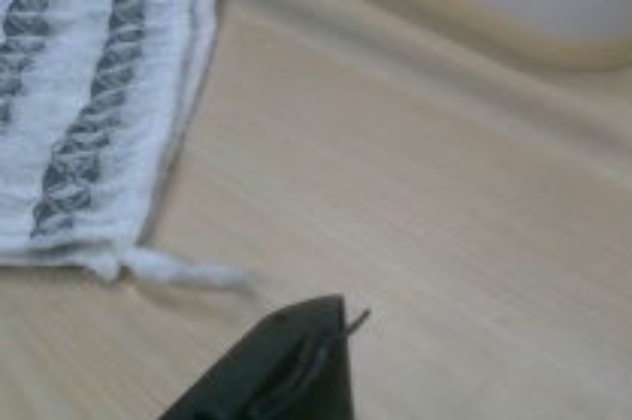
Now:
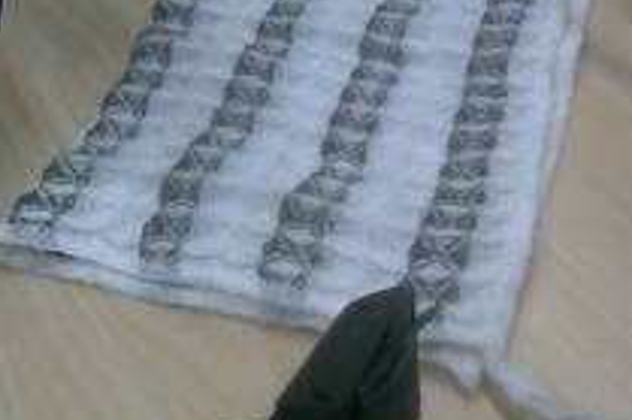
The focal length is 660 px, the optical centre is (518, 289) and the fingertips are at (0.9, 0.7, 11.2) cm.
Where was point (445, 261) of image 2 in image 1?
[79, 179]
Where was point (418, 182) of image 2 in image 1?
[60, 125]
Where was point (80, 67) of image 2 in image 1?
out of view
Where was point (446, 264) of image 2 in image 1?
[79, 182]
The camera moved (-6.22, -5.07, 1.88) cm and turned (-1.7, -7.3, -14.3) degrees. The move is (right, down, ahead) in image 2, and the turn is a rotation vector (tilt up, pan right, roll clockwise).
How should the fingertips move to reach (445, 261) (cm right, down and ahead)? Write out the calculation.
Same point in image 1: (79, 179)
Lens distortion: small
Without the rotation = (79, 179) rotated by (1.7, 7.3, 14.3) degrees = (227, 78)
Shift in x = 227 - 445 = -218 px
Pixels from centre = 227 - 518 = -291 px
Depth = (focal length * move right - pixels from centre * move ahead) / shift = (660 * (-6.22) - (-291) * 1.88) / (-218) = (-4105.2 - (-547.08)) / (-218) = -3558.12 / (-218) = 16.3 cm
Right of the camera = (x - centre x) * depth / focal length = (445 - 518) * 16.3 / 660 = -1.8 cm
Down from the camera = (y - centre y) * depth / focal length = (261 - 289) * 16.3 / 660 = -0.7 cm
From the fingertips = (right, down, depth) - fingertips = (-1.8, -0.7, 16.3) - (0.9, 0.7, 11.2) = (-2.7, -1.4, 5.1) cm
Between the fingers? no
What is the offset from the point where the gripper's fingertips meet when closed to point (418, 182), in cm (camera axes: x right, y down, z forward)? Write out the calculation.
Same point in image 1: (60, 125)
Lens distortion: small
Without the rotation = (60, 125) rotated by (1.7, 7.3, 14.3) degrees = (223, 25)
Shift in x = 223 - 418 = -195 px
Pixels from centre = 223 - 518 = -295 px
Depth = (focal length * move right - pixels from centre * move ahead) / shift = (660 * (-6.22) - (-295) * 1.88) / (-195) = (-4105.2 - (-554.6)) / (-195) = -3550.6 / (-195) = 18.2 cm
Right of the camera = (x - centre x) * depth / focal length = (418 - 518) * 18.2 / 660 = -2.8 cm
Down from the camera = (y - centre y) * depth / focal length = (182 - 289) * 18.2 / 660 = -3.0 cm
From the fingertips = (right, down, depth) - fingertips = (-2.8, -3.0, 18.2) - (0.9, 0.7, 11.2) = (-3.7, -3.7, 7.0) cm
Between the fingers? no
